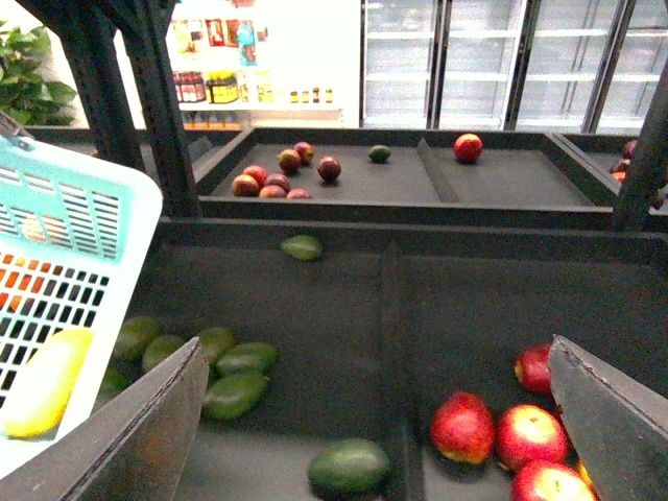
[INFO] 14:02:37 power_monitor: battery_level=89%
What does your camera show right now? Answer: I see dark produce bins holding green and red fruit, a light-coloured basket with a yellow item in it on the left, and store shelves in the background.
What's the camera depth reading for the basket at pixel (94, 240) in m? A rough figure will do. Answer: About 0.49 metres.
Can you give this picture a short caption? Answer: Fruit in dark store bins
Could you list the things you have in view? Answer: Green fruit, red fruit, a yellow item, a basket, dark bins, shelves, bottles, a leafy plant
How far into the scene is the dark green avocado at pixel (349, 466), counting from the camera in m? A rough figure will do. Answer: About 0.48 metres.
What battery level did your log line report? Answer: The log line reported a battery level of 89%.
